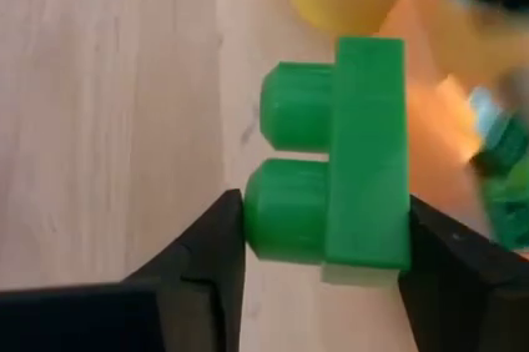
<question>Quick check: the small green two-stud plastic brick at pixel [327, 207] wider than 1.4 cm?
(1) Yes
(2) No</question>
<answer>1</answer>
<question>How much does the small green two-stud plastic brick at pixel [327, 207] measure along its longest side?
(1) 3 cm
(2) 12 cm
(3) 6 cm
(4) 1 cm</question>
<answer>3</answer>
